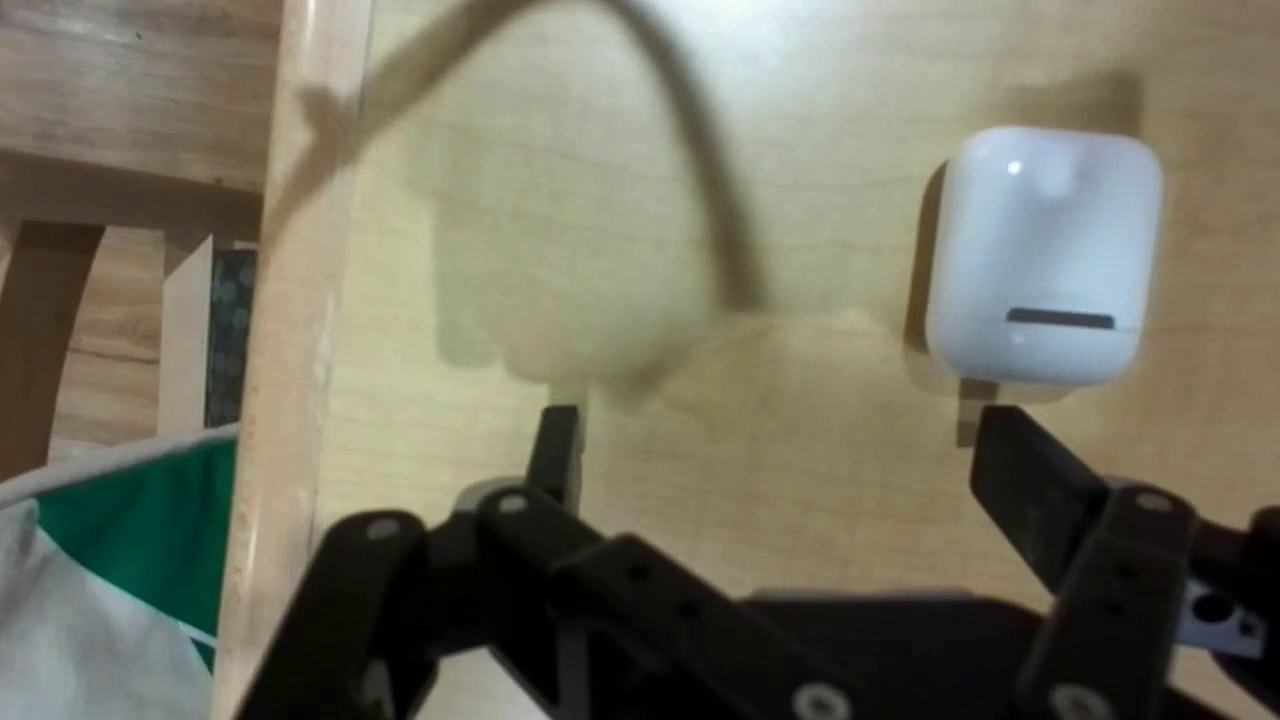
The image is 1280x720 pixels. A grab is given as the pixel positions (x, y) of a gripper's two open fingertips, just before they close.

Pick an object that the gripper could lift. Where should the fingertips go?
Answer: [[870, 247], [1158, 274]]

